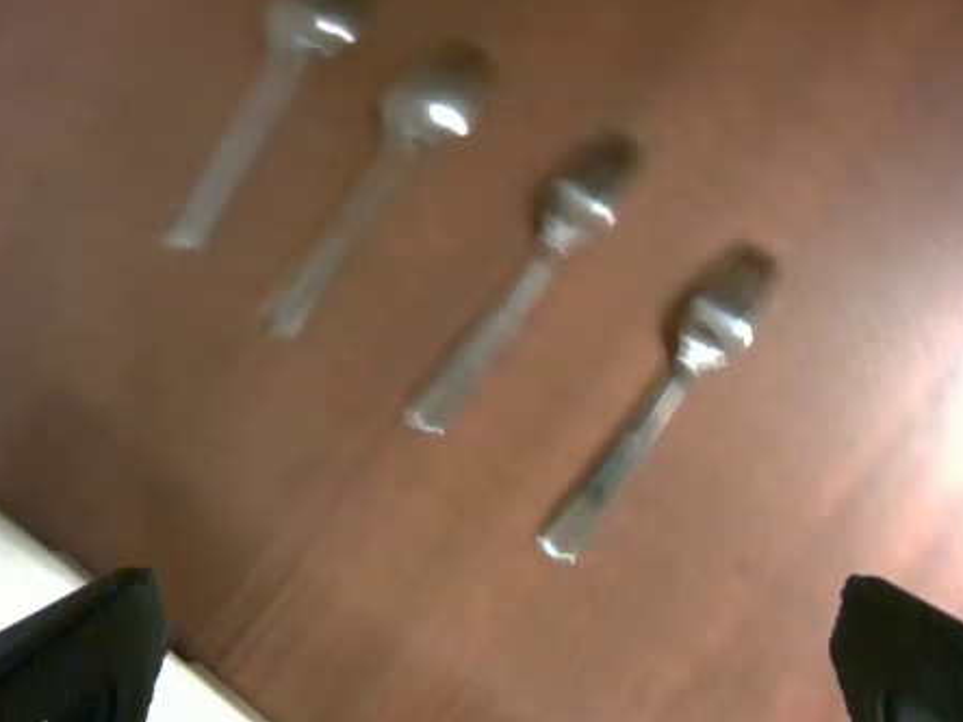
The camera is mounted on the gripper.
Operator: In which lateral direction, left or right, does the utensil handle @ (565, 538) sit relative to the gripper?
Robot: Right, judging by the image.
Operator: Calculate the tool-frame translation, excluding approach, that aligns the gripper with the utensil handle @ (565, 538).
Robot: The alignment correction needed for the utensil handle @ (565, 538) in the gripper frame is 3.6 cm to the right and 16.8 cm down.
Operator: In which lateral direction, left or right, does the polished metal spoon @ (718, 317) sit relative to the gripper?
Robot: Right, judging by the image.
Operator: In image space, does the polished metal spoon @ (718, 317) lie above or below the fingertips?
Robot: In the frame, the polished metal spoon @ (718, 317) is above the fingertips.
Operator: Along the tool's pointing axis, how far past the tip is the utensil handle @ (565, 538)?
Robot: 21.8 cm from the fingertips.
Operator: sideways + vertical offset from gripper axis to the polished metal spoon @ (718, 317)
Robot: It's 11.3 cm to the right and 6.3 cm down.
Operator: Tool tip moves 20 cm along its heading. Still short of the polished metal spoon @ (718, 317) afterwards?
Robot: yes
